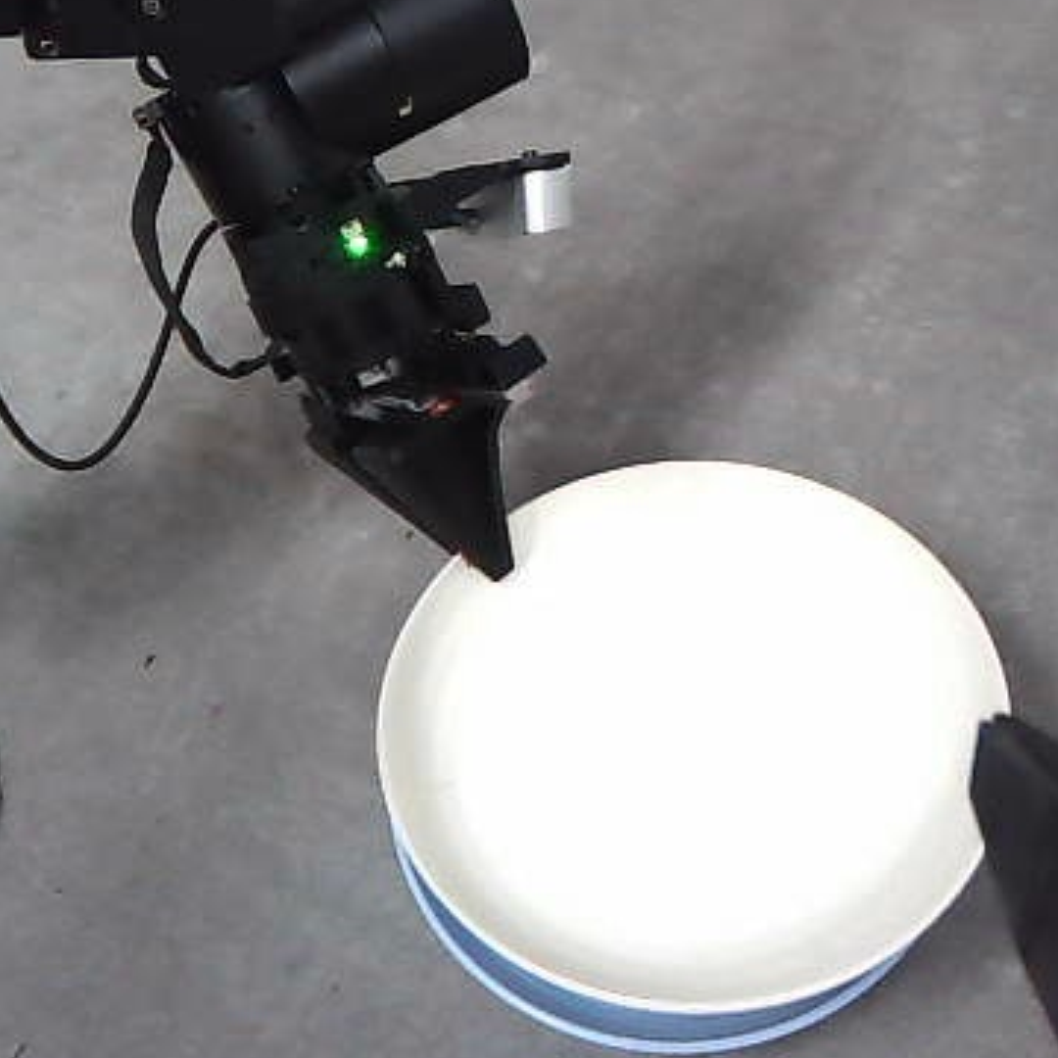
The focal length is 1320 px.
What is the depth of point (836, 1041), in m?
0.415
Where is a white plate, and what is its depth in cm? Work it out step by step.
Pixel: (674, 753)
Opposite edges: (639, 1007), (736, 466)
Span in pixels = sqrt((736 - 639)^2 + (1007 - 466)^2) = 550 px
True span ≈ 18.9 cm
Distance from the camera = focal length * true span / span in pixels = 1320 * 18.9 / 550 = 45.4 cm
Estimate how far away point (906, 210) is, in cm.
64.8
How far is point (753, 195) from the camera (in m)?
0.675
